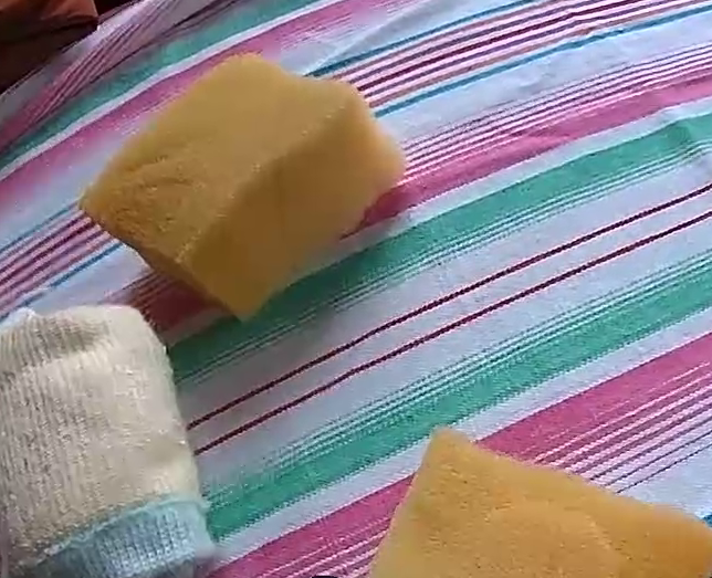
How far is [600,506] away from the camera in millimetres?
103

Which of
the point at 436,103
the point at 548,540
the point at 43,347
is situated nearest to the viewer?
the point at 548,540

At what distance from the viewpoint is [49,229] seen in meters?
0.21

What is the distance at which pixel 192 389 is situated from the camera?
0.549 feet

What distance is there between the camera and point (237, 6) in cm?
24.7

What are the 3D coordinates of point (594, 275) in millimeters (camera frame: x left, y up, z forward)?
(-56, 4, 155)

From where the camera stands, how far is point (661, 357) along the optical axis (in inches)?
5.55

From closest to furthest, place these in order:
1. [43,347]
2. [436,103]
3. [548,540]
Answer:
[548,540] < [43,347] < [436,103]

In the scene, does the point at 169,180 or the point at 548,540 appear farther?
the point at 169,180

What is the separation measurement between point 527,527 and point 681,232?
0.298ft

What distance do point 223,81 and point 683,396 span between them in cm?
13.6

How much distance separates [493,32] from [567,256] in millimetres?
88

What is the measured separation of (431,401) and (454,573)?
51mm

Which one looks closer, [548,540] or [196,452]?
[548,540]

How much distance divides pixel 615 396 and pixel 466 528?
0.05m

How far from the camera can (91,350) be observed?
0.451ft

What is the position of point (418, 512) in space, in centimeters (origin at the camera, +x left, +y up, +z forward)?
(-1.0, -3.8, 11.3)

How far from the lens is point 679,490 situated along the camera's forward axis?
0.12 metres

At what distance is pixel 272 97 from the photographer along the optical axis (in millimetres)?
162

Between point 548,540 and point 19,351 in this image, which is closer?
point 548,540

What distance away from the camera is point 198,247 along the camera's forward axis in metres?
0.15

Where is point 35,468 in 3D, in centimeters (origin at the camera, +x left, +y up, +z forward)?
(6.9, -3.3, 12.8)

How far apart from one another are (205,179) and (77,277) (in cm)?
6.9
